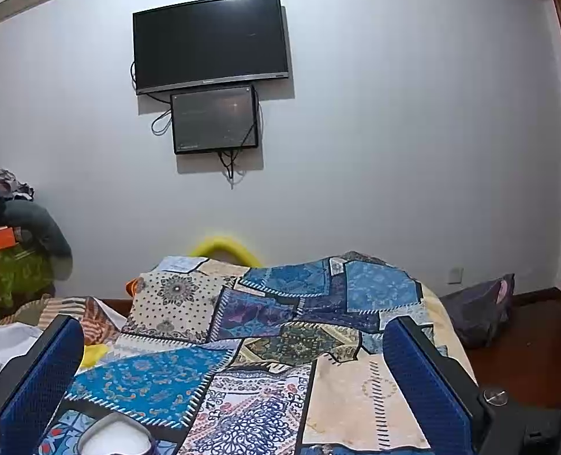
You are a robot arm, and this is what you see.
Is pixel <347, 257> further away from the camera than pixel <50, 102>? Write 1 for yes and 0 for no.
0
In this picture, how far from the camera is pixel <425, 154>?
1.64 m.
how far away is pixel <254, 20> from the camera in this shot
1.45 m.
